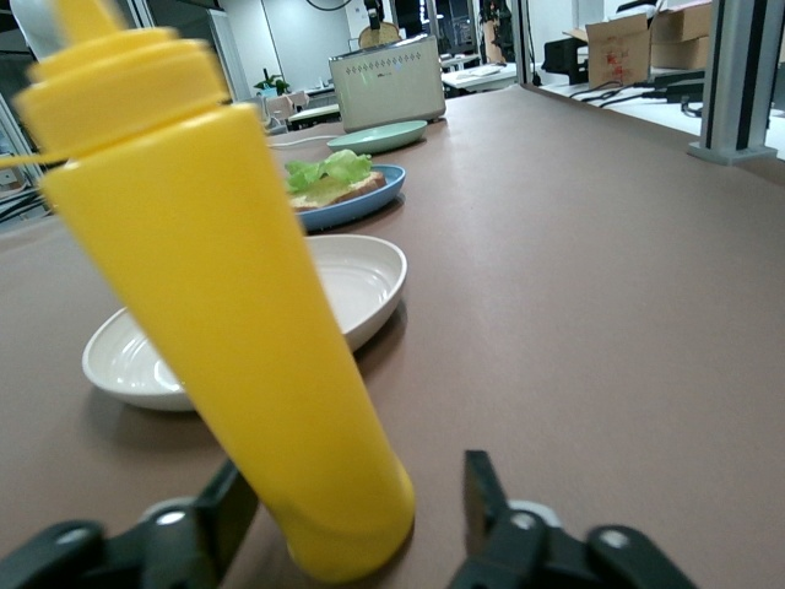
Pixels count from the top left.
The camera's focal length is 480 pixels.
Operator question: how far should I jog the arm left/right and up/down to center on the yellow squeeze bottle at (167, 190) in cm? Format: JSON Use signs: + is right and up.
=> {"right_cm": -3.0, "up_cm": 8.7}
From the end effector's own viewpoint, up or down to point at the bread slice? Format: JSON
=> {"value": "up"}
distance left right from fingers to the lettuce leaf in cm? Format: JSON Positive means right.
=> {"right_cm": -4.3}
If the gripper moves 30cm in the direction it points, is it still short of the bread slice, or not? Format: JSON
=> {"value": true}
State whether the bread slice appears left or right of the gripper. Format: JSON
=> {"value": "left"}
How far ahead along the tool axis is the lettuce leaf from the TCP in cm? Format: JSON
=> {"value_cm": 39.8}
